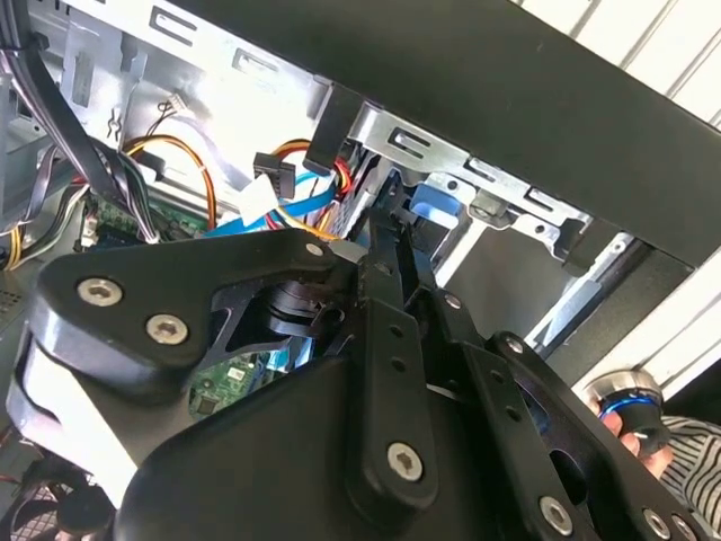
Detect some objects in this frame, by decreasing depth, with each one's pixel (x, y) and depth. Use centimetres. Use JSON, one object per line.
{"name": "green circuit board", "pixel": [213, 389], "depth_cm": 40.2}
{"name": "black cable bundle", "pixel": [58, 227], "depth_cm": 31.4}
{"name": "green circuit board", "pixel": [106, 213], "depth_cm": 31.0}
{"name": "multicolored wire", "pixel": [134, 147], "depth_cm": 28.1}
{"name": "blue plastic latch", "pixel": [427, 202], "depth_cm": 14.7}
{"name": "black cable bundle", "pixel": [19, 50], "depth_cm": 14.6}

